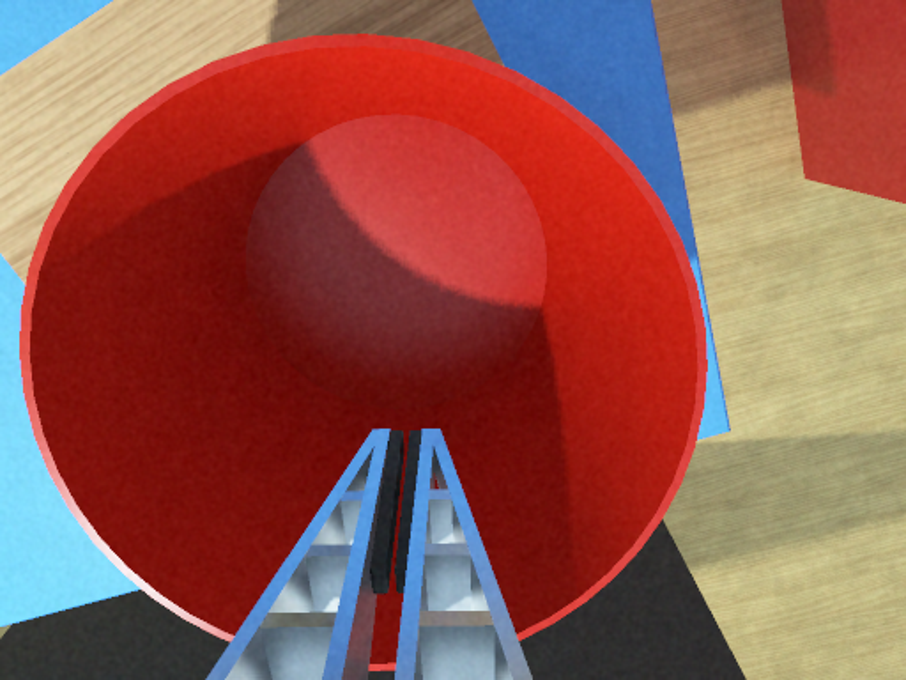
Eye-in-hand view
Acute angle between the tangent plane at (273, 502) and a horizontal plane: 82 deg
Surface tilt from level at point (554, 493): 83 deg
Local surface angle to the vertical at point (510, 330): 90 deg
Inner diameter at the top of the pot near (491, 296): 22.3 cm
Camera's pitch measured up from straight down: 19 deg
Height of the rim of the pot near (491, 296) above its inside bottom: 18.3 cm
